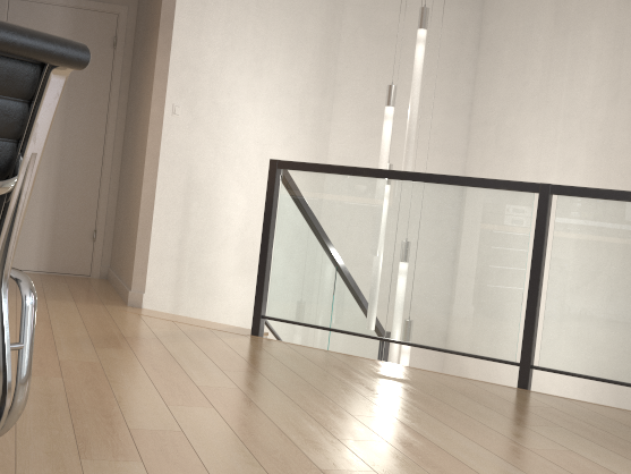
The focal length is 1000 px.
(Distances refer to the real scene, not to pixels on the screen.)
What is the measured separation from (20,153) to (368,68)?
7105 millimetres

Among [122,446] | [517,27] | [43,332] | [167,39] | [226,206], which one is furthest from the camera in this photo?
[517,27]

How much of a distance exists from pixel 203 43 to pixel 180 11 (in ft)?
1.05

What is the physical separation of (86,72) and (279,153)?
1628 mm

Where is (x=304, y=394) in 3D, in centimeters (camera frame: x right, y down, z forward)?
(-5, 65, 419)

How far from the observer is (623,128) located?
21.2 ft

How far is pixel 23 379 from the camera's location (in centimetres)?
144

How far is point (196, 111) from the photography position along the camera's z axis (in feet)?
21.5

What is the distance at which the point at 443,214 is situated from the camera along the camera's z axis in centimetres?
519

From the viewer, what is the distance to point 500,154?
316 inches

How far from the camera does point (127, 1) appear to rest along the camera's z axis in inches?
303

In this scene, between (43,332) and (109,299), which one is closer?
(43,332)

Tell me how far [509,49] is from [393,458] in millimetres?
5368

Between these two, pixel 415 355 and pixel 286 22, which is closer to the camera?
pixel 286 22

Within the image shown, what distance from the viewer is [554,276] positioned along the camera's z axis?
4.93 meters

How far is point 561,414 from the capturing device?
443 centimetres

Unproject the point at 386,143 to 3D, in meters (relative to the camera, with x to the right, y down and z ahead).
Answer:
(0.46, -0.61, 6.51)

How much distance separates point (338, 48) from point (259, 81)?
1.22m

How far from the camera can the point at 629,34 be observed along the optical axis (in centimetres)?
649

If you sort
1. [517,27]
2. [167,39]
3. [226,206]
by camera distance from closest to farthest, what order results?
[167,39] → [226,206] → [517,27]

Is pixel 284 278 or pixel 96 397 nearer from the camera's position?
pixel 96 397

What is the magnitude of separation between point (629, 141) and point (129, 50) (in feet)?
12.3

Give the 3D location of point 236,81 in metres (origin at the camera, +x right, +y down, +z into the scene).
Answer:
(-0.55, -1.08, 6.93)
